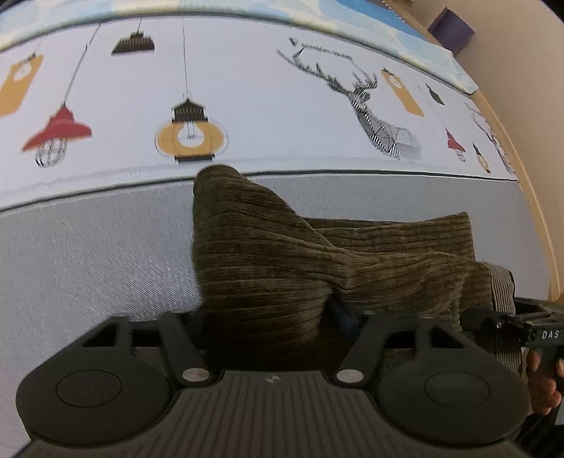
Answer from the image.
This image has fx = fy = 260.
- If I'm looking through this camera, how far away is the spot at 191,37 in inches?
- 10.5 inches.
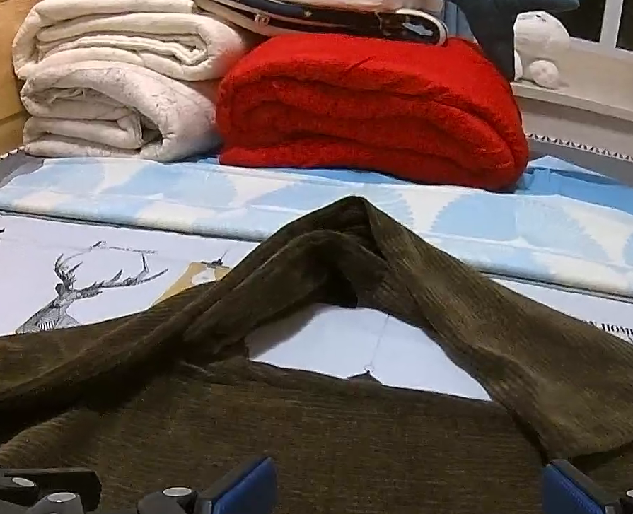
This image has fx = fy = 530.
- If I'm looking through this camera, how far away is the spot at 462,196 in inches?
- 33.8 inches.
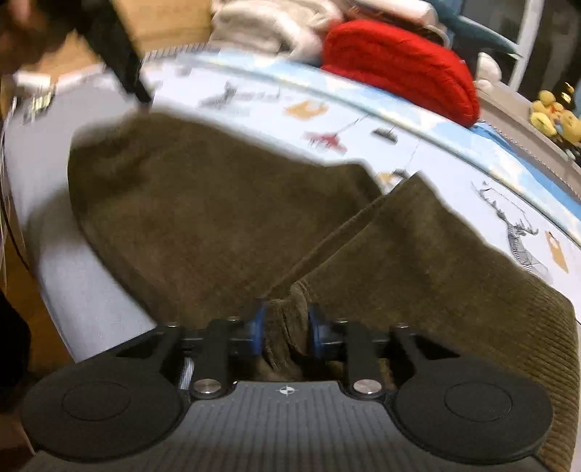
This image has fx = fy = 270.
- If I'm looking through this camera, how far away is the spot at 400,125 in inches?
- 22.4 inches.
